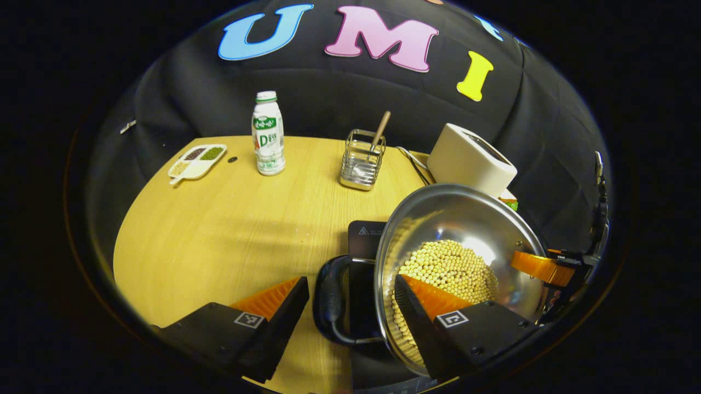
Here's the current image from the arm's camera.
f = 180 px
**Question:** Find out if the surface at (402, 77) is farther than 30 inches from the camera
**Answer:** No.

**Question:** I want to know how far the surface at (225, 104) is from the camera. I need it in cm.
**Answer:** 41.1 centimeters.

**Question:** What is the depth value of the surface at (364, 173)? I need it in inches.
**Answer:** 13.6 inches.

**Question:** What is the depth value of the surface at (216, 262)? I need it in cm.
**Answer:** 19.2 centimeters.

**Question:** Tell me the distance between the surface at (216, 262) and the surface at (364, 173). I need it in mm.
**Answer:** 325 millimeters.

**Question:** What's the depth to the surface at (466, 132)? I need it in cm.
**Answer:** 36.2 centimeters.

